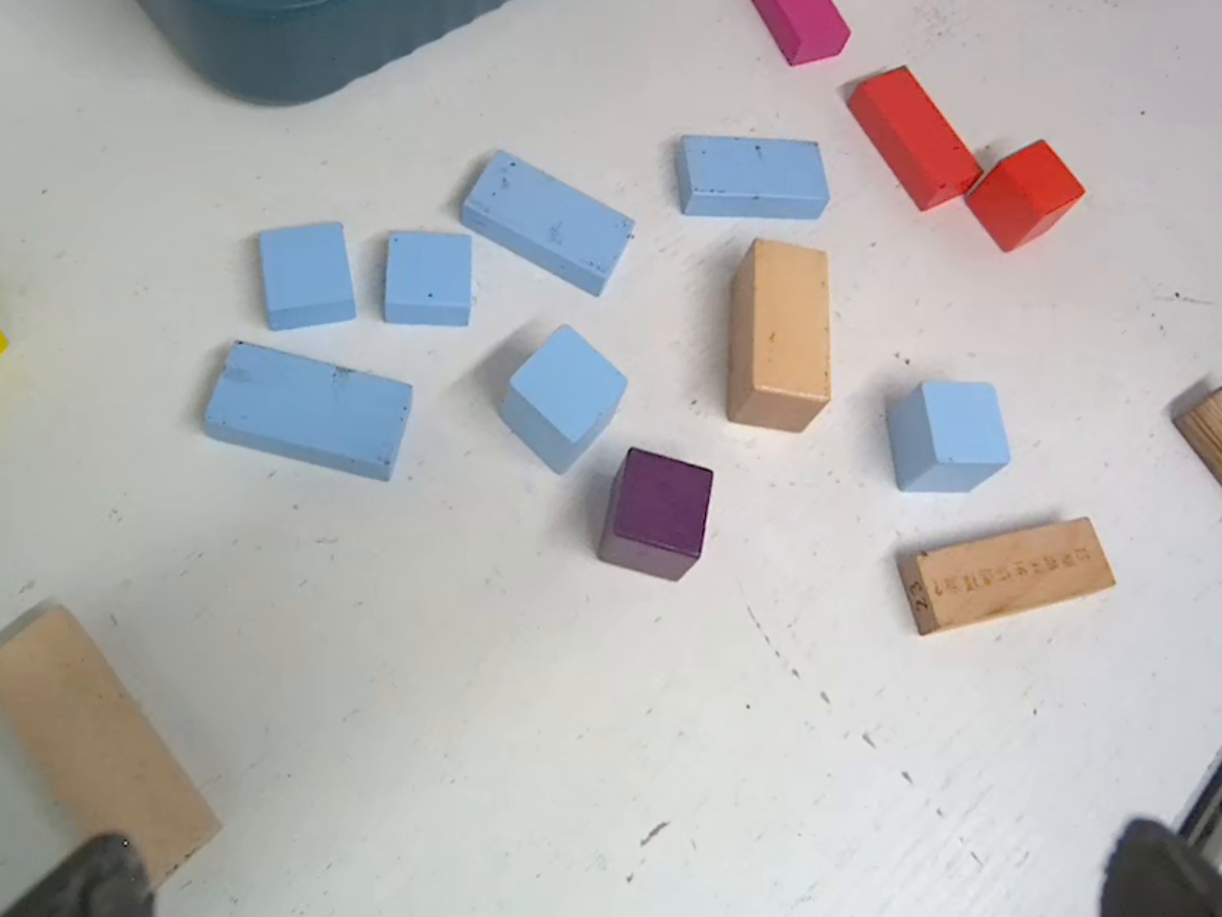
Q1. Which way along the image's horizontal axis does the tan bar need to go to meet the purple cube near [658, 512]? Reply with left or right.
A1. right

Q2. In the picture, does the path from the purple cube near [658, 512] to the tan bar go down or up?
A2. down

